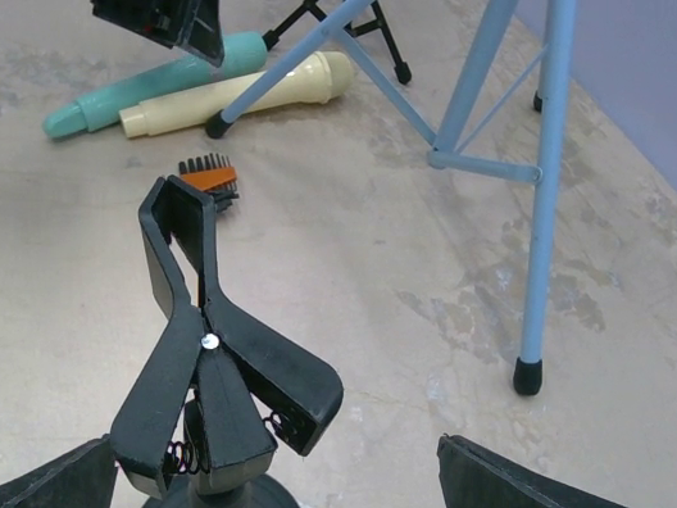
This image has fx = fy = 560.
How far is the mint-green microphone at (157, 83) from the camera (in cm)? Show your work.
Physical size ≈ 23.5 cm
Endpoints: (44, 126), (265, 44)
Size in pixels = √((265 - 44)² + (126 - 44)²) = 236 px
Distance = focal length · physical size / size in pixels = 560 · 23.5 / 236 = 55.8 cm
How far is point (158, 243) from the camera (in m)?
0.14
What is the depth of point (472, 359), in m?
0.42
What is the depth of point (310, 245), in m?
0.47
